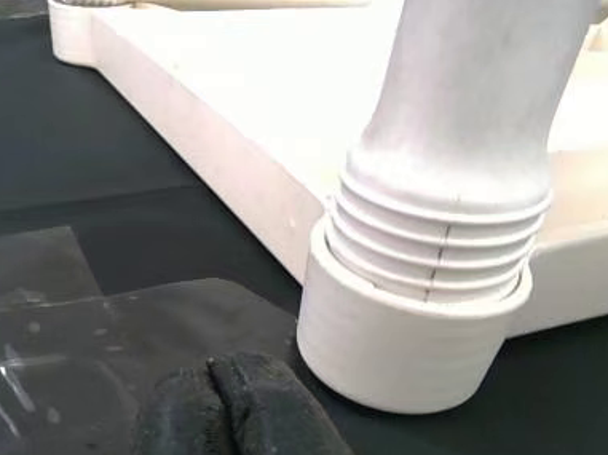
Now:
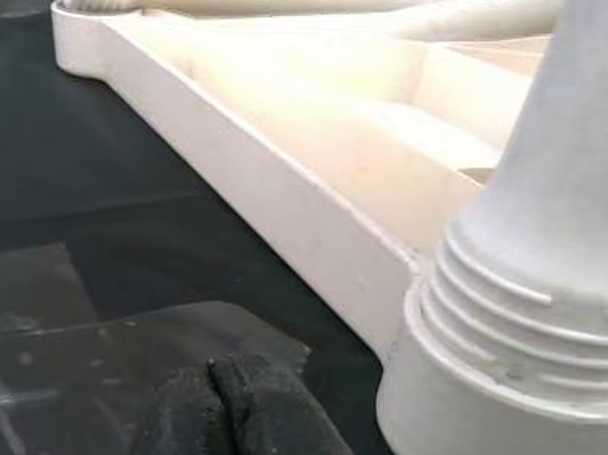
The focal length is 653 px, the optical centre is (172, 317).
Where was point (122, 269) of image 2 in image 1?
[124, 249]
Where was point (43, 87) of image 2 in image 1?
[45, 81]
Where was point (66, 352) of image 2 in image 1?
[71, 322]
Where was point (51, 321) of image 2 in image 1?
[58, 295]
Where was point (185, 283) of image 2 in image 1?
[184, 262]
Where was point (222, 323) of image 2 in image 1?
[218, 297]
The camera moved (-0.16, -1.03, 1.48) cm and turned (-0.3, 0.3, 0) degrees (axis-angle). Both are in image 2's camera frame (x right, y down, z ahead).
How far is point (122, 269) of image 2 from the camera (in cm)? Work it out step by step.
Match in image 1: (124, 249)
Lens distortion: small
Corrected for the turn = (124, 249) rotated by (0.3, -0.3, 0) degrees = (121, 246)
Parallax in y = 246 - 269 = -23 px
Pixels from centre = 246 - 317 = -71 px
Depth = (focal length × move down - pixels from centre × move ahead) / parallax = (653 × (-1.03) - (-71) × 1.48) / (-23) = (-672.59 - (-105.08)) / (-23) = -567.51 / (-23) = 24.7 cm
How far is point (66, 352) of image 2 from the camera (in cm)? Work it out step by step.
Match in image 1: (71, 322)
Lens distortion: small
Corrected for the turn = (71, 322) rotated by (0.3, -0.3, 0) degrees = (67, 319)
Parallax in y = 319 - 352 = -33 px
Pixels from centre = 319 - 317 = 2 px
Depth = (focal length × move down - pixels from centre × move ahead) / parallax = (653 × (-1.03) - 2 × 1.48) / (-33) = (-672.59 - 2.96) / (-33) = -675.55 / (-33) = 20.5 cm
